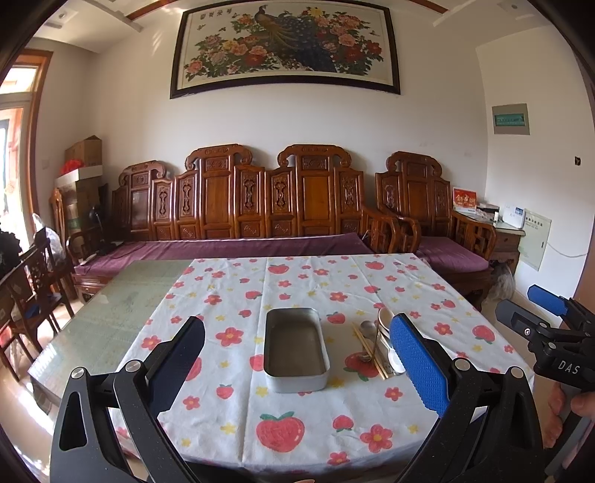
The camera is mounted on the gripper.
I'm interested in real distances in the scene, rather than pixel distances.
Measured point to point, pixel (359, 61) and pixel (178, 318) are 1.96 metres apart.
The distance from pixel (175, 430) to pixel (128, 218) is 1.84 metres.
The camera's distance to pixel (342, 190) is greater than its distance to pixel (175, 430) by 1.29 metres.
Measured point to point, pixel (342, 190) and pixel (202, 213) are 1.02 metres apart.
The image puts pixel (311, 436) at a depth of 0.28 metres.
From the lens, pixel (178, 318) is about 0.56 metres away.
From the viewpoint of this photo, pixel (202, 213) is 1.54 metres away.
In camera coordinates, pixel (128, 218) has a depth of 1.52 metres.
